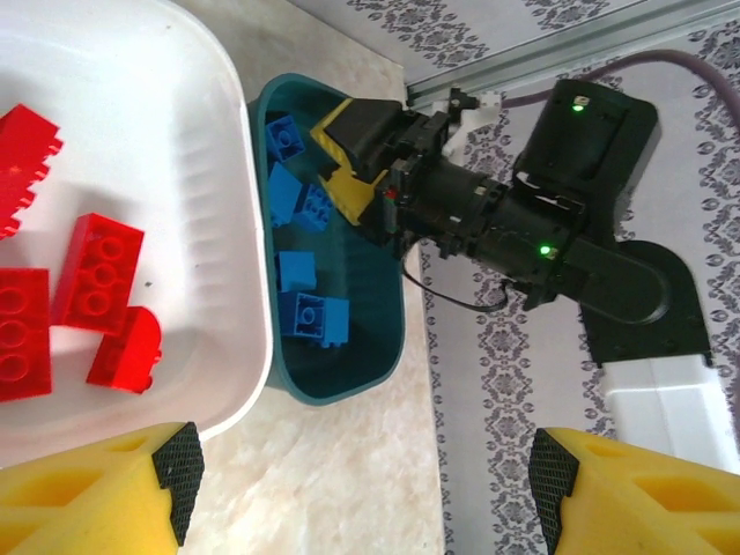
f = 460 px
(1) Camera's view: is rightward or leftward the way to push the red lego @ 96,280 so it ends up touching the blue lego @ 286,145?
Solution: rightward
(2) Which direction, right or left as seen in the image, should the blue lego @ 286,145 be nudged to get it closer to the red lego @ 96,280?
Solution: left
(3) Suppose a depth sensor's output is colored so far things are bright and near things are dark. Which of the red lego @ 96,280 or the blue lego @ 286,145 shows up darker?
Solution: the red lego
